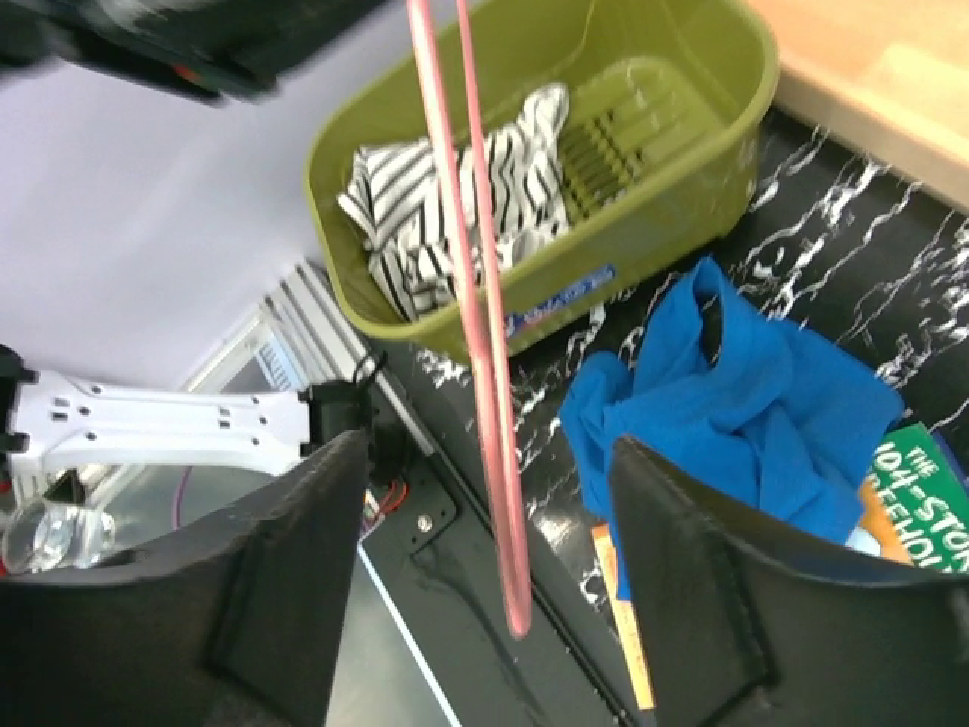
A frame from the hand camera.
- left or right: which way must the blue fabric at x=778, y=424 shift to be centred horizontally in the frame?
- Left
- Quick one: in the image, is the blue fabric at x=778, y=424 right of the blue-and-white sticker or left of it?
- Right
